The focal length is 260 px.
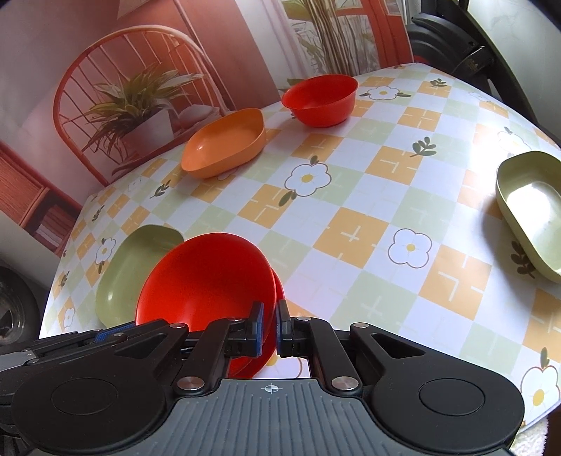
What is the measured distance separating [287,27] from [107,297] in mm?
633

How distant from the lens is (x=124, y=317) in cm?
28.9

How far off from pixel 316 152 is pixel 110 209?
17.08 inches

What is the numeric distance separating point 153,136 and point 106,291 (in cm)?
43.7

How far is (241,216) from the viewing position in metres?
0.316

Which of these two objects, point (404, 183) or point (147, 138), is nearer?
point (404, 183)

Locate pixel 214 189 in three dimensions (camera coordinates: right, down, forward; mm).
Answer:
(-78, -81, 369)

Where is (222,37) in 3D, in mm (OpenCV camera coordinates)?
(-99, -450, 430)

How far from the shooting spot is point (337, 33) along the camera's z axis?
1.492 feet

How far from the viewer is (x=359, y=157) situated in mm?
296

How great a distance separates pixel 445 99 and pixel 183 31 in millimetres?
516

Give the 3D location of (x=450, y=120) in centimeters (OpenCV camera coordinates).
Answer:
(25.5, -17.4, 27.1)

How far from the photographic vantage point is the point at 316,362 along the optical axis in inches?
2.76

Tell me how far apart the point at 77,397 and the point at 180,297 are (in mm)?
153

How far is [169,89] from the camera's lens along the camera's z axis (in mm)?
497

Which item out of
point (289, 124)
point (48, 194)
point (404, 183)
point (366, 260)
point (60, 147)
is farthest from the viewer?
point (48, 194)

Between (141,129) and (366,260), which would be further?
(141,129)

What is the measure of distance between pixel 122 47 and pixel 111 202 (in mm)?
352

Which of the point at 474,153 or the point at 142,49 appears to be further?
the point at 142,49

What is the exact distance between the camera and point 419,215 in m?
0.225

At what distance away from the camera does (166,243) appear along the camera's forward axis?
0.317 meters

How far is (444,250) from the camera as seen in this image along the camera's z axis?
19.7cm

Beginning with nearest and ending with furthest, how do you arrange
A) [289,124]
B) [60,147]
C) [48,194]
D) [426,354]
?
[426,354] < [289,124] < [60,147] < [48,194]
